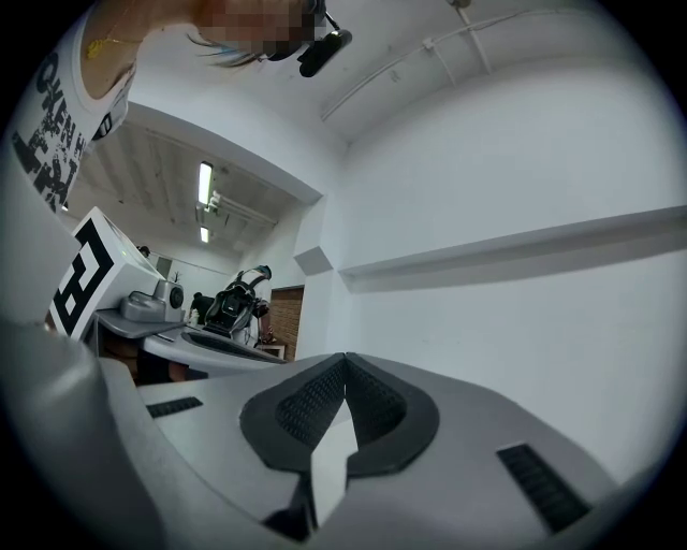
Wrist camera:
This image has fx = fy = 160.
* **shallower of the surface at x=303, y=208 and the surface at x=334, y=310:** The surface at x=334, y=310
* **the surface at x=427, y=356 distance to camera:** 0.76 metres
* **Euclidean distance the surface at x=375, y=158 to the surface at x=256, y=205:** 2.91 metres
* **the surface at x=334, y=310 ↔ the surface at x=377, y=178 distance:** 1.12 metres
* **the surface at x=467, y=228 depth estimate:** 0.64 metres
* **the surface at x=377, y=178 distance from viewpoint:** 1.23 metres
